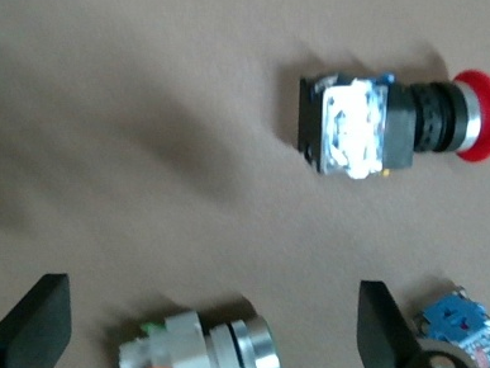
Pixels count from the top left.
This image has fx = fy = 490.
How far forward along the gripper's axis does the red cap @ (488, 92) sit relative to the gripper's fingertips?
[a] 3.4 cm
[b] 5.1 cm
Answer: [a]
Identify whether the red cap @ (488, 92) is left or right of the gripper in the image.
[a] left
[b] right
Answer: [b]
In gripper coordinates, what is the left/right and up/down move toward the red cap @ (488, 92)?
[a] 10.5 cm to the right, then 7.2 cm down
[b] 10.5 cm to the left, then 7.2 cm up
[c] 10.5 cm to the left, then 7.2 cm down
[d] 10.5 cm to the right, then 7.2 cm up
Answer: [d]
